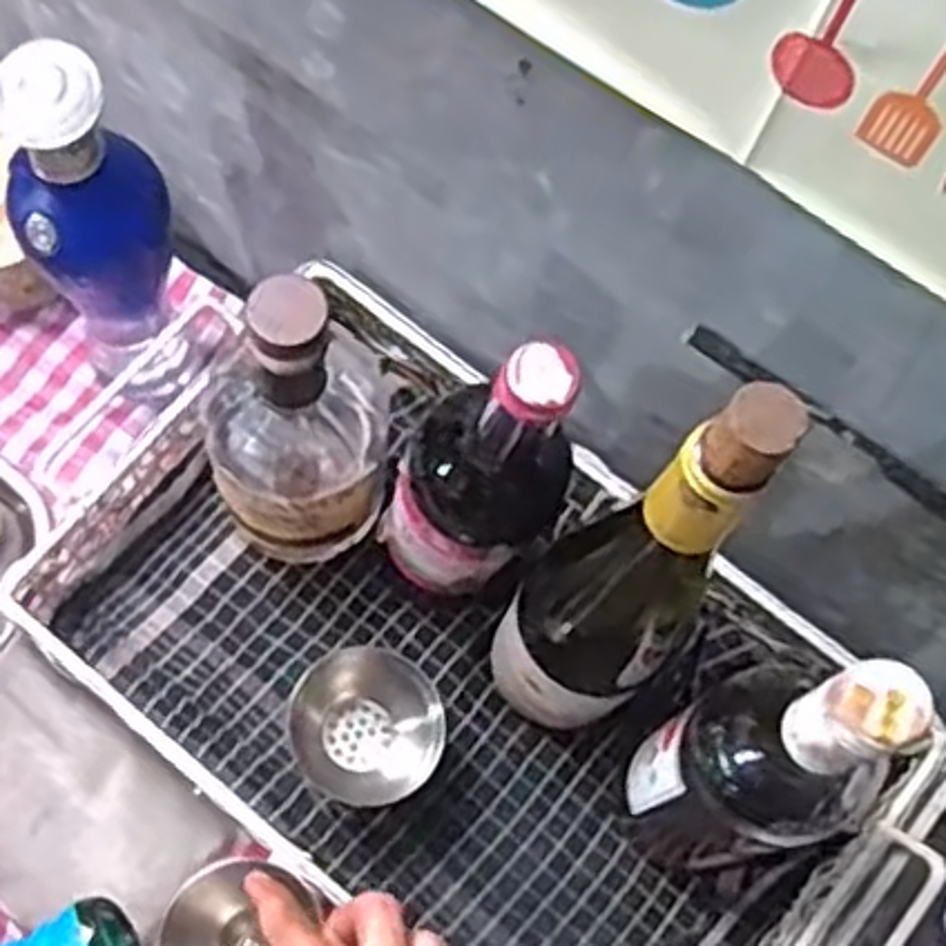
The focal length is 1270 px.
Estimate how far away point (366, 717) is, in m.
0.607
